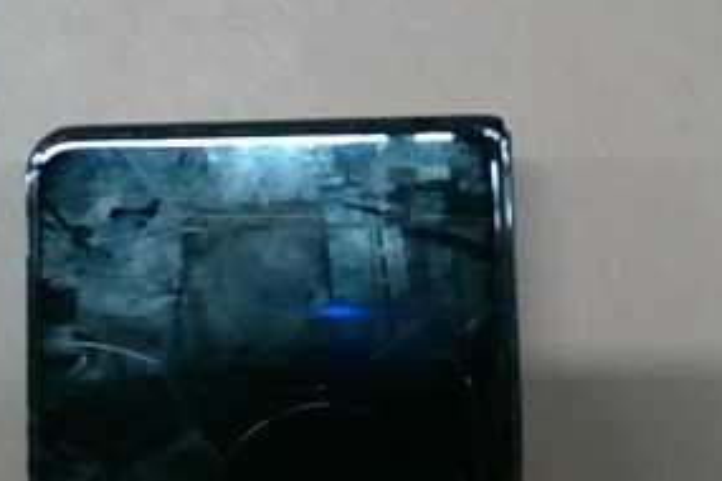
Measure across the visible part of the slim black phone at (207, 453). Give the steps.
Real span: about 6.8 cm
Edges: (30, 456), (516, 449)
Span in pixels = sqrt((516 - 30)^2 + (456 - 449)^2) = 486 px
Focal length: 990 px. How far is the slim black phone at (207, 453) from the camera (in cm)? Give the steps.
Depth = focal length * real span / span in pixels = 990 * 6.8 / 486 = 13.9 cm
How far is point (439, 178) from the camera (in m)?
0.138
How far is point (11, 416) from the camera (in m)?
0.167
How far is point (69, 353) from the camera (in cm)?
13.7
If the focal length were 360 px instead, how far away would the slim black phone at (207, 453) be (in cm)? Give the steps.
Depth = focal length * real span / span in pixels = 360 * 6.8 / 486 = 5.0 cm
